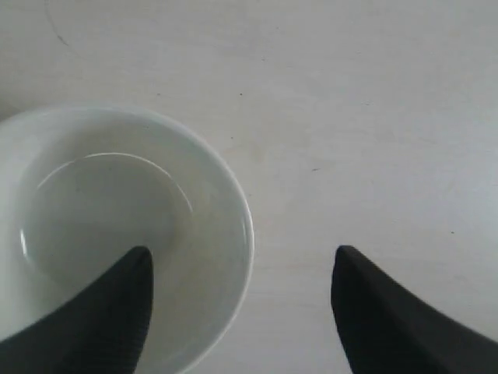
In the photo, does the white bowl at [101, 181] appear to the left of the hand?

Yes

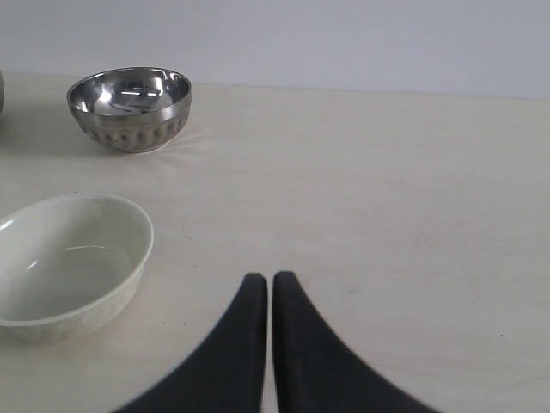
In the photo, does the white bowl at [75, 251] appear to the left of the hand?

Yes

